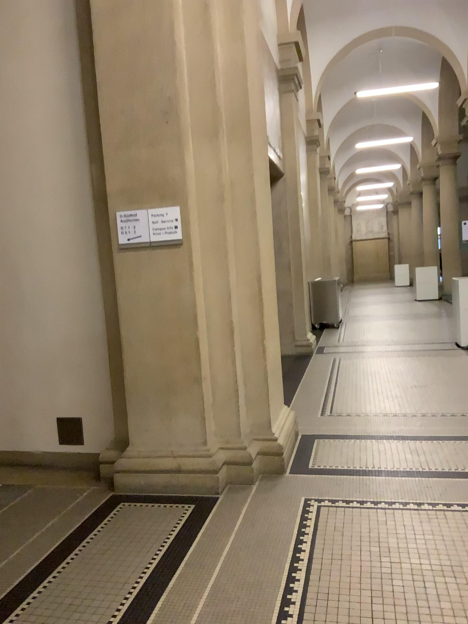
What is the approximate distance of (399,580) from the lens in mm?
2264

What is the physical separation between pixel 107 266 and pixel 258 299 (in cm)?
109

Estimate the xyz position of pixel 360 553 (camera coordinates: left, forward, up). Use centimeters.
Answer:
(-60, 248, -115)

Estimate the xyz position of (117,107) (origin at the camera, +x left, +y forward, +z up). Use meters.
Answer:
(0.74, 3.28, 1.27)

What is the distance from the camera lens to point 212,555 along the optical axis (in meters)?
2.56

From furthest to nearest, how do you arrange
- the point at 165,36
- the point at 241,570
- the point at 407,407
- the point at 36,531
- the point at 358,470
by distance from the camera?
the point at 407,407 → the point at 358,470 → the point at 165,36 → the point at 36,531 → the point at 241,570

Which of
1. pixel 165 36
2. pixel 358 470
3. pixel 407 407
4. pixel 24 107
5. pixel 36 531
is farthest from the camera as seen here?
pixel 407 407

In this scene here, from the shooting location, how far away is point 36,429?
13.1ft

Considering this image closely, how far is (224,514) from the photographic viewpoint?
2.97 m

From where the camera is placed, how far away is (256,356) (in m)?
3.65

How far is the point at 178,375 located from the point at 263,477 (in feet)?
2.88

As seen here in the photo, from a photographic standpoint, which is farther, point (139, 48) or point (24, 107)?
point (24, 107)

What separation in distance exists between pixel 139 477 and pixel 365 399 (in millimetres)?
2475

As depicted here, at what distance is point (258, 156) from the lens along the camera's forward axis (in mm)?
3484

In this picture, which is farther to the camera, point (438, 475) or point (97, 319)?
point (97, 319)

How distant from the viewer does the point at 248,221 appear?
3.50 m

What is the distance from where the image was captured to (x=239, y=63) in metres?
3.43

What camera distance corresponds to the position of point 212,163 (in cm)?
336

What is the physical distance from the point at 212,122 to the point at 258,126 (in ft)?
1.11

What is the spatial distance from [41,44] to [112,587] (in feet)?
11.3

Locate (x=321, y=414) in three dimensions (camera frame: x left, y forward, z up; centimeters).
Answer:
(-78, 472, -94)

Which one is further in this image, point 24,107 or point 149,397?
point 24,107

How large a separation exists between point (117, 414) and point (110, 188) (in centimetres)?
159
